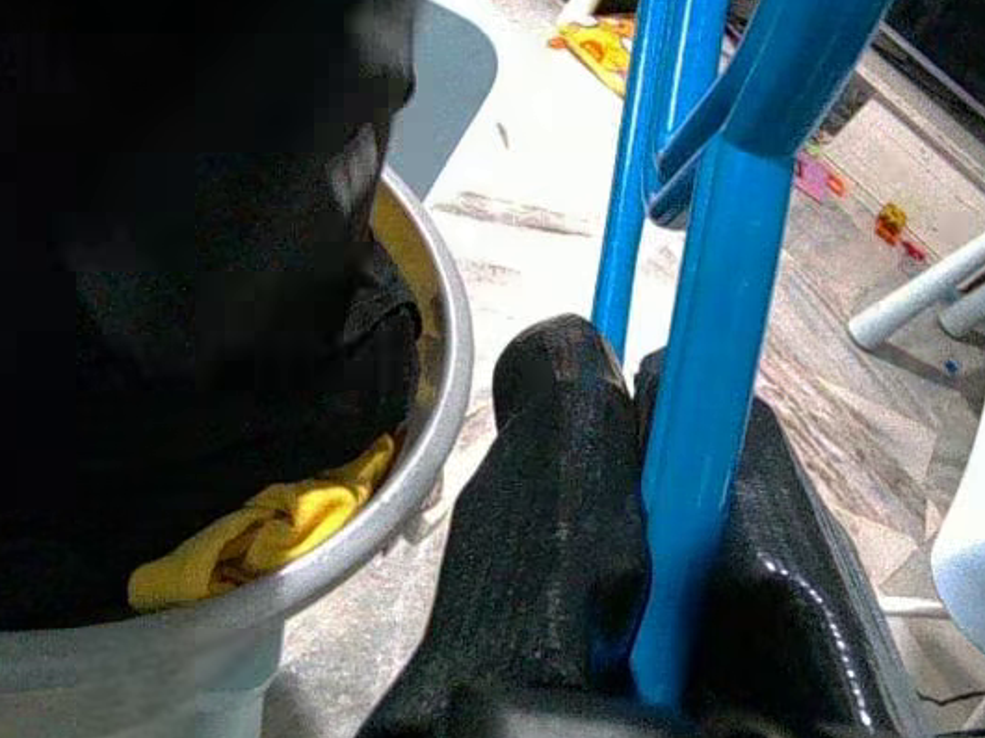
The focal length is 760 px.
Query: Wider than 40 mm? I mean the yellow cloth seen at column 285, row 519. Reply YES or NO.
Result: NO.
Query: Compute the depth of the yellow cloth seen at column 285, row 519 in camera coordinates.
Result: 253 mm.
